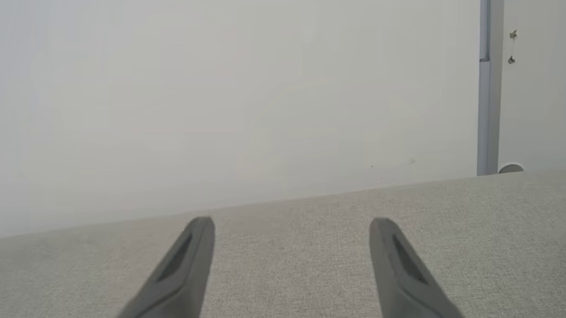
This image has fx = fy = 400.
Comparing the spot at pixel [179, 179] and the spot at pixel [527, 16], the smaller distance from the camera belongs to the spot at pixel [527, 16].
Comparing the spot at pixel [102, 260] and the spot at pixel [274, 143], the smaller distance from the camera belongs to the spot at pixel [102, 260].
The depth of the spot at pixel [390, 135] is 0.639 meters.
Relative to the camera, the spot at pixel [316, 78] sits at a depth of 0.608 meters.
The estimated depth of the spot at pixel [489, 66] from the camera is 0.596 meters.
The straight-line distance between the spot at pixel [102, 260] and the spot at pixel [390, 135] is 0.453 meters.
